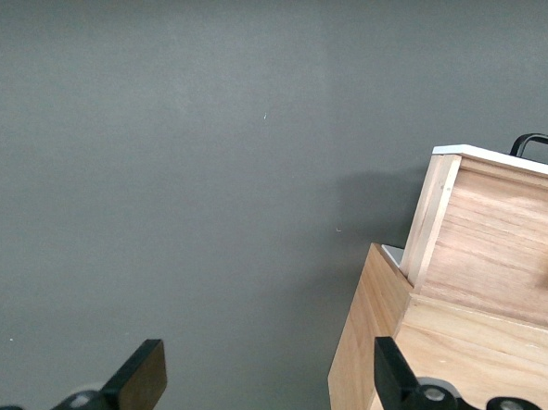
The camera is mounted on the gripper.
Input: What is the lateral distance, with direction, from the gripper tips to the black bar handle near (539, 138)? I need it in inches.
Output: 11.1 in right
Input: Camera distance of the black bar handle near (539, 138)? I need it in inches.
Output: Roughly 15.5 in
Input: Based on the wrist camera, what up or down move of the end effector aligns it with the black bar handle near (539, 138)? I need it in inches.
Output: 5.5 in up
